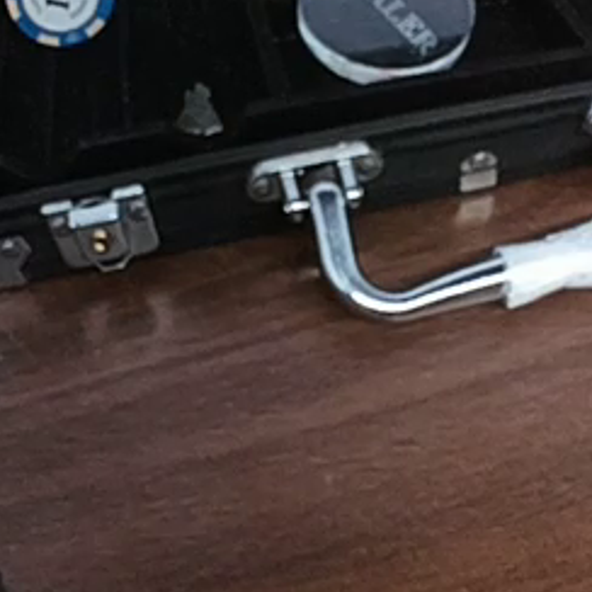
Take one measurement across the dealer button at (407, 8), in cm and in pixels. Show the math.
Physical size: about 6.0 cm
Opposite edges: (297, 8), (474, 8)
Size in pixels = 474 - 297 = 177 px
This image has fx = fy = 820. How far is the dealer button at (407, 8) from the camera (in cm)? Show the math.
Distance from the camera = focal length * physical size / size in pixels = 820 * 6.0 / 177 = 27.8 cm
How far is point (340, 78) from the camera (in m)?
0.261
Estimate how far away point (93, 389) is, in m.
0.198
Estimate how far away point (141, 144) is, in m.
0.205
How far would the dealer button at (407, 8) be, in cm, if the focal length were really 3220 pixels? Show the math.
Distance from the camera = focal length * physical size / size in pixels = 3220 * 6.0 / 177 = 109.2 cm
